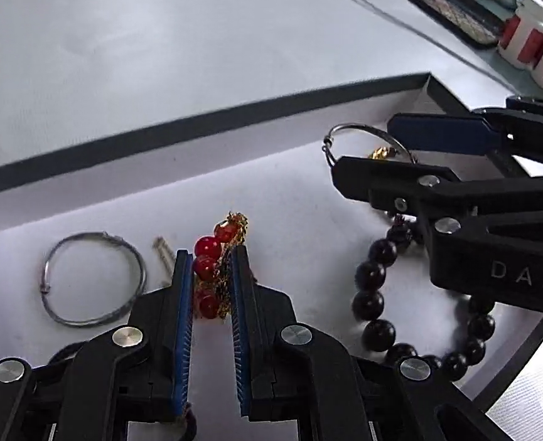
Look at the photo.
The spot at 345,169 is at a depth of 152 mm.
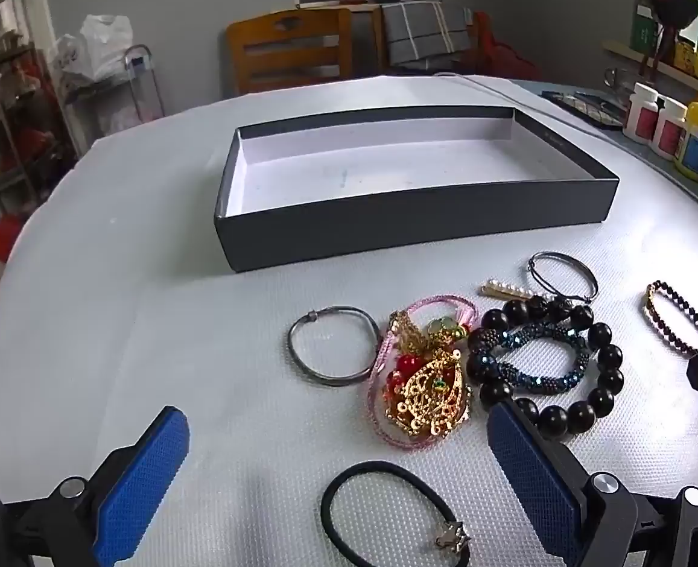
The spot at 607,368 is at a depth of 147 mm.
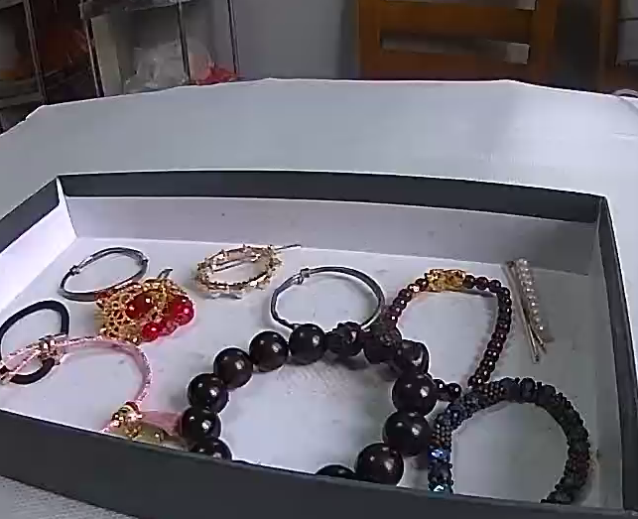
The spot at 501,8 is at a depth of 1080 mm.
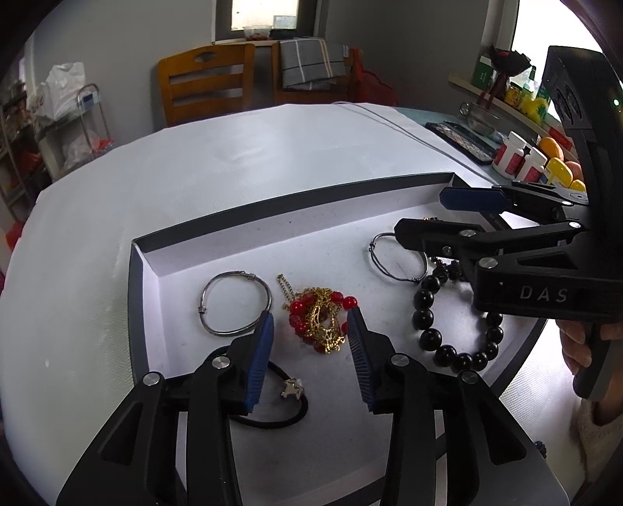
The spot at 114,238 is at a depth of 170 mm.
